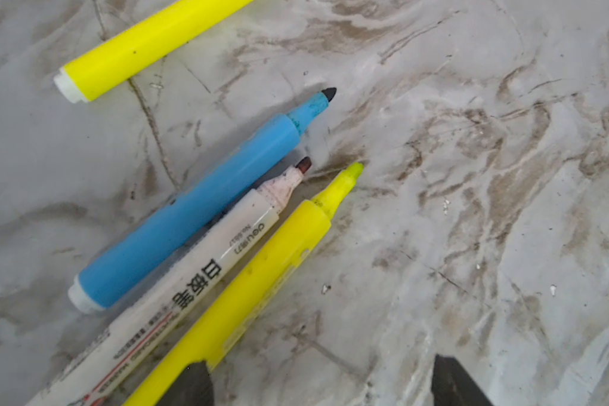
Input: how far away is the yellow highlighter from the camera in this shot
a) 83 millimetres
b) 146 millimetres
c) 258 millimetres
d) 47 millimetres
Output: b)
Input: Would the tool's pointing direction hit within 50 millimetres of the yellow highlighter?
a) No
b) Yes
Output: b)
